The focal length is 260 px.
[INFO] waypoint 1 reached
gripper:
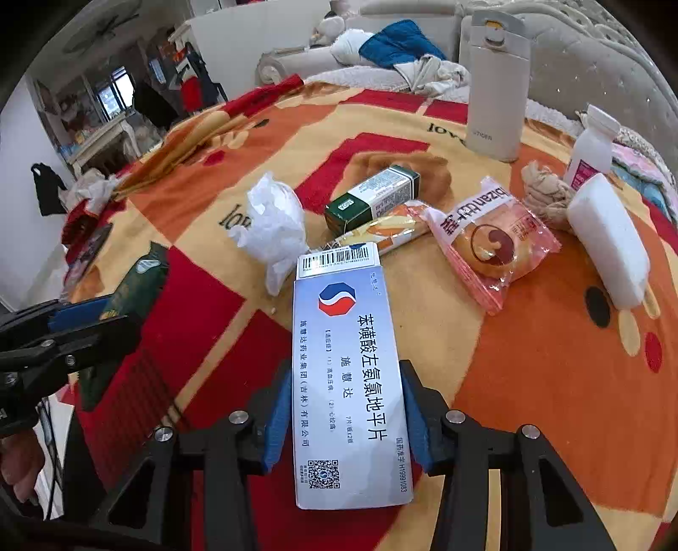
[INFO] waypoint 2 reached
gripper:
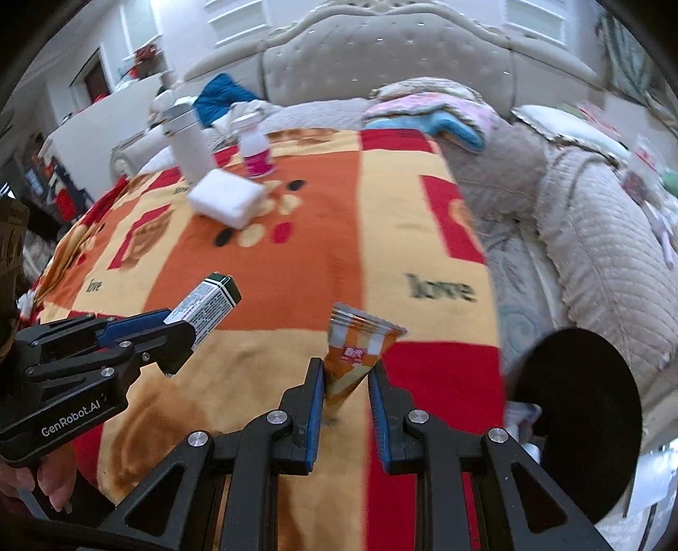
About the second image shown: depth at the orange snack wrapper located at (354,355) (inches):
4
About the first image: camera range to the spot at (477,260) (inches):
5
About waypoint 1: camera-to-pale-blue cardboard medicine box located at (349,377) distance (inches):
4
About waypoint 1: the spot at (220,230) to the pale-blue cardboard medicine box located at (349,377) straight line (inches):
7
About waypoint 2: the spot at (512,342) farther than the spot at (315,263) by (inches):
17
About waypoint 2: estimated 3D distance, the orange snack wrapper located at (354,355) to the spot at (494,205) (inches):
43
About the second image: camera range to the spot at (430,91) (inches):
29
